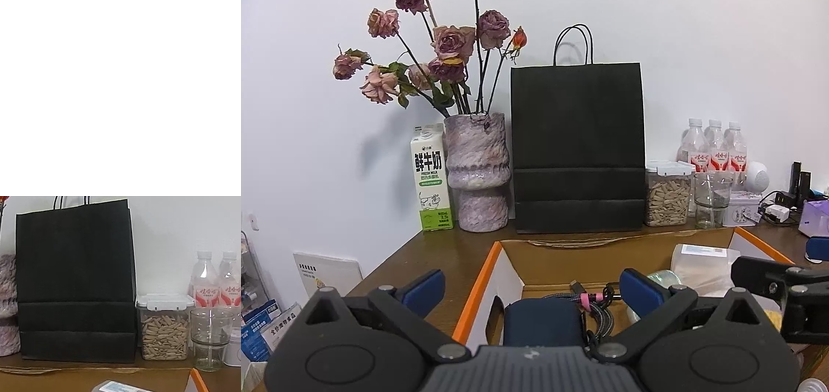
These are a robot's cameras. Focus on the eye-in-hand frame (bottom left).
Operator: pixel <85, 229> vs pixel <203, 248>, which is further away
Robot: pixel <203, 248>
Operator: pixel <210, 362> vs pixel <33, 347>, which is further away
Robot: pixel <33, 347>
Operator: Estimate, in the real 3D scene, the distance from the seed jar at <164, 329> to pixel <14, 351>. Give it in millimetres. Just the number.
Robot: 360
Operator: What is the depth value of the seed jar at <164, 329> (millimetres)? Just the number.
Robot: 522
